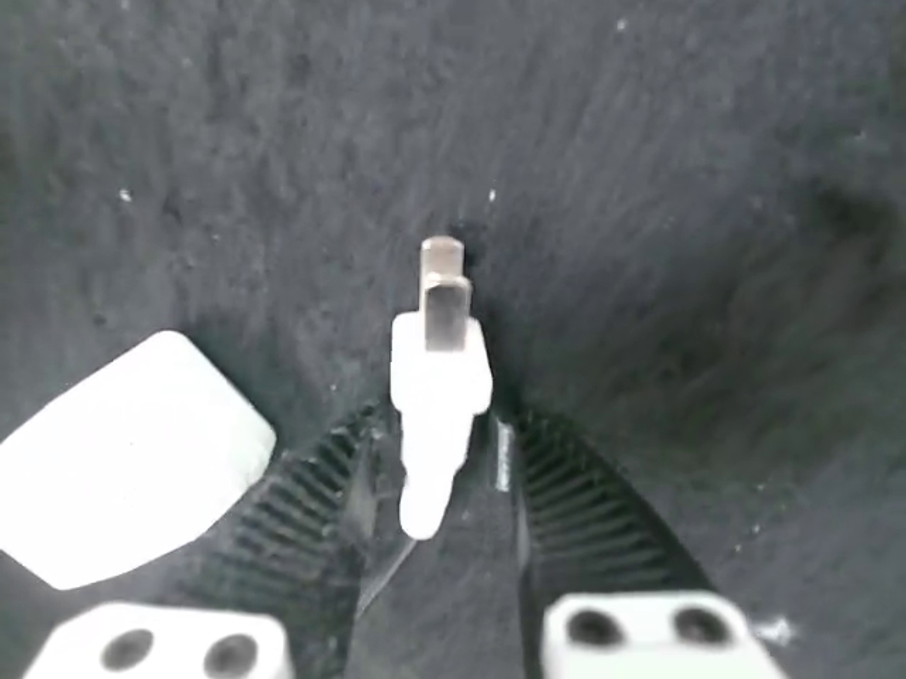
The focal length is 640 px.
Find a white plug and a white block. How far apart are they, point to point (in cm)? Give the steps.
White plug: pixel (442, 385), depth ~ 10.2 cm
White block: pixel (133, 460), depth ~ 10.4 cm
Difference in the image plane ~ 5.1 cm
Depth difference = 10.4 - 10.2 = 0.2 cm
Distance = sqrt(difference in the image plane**2 + depth difference**2) = sqrt(5.1**2 + 0.2**2) = 5.1 cm
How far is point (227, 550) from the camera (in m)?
0.090
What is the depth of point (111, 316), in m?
0.113
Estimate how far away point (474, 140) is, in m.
0.095
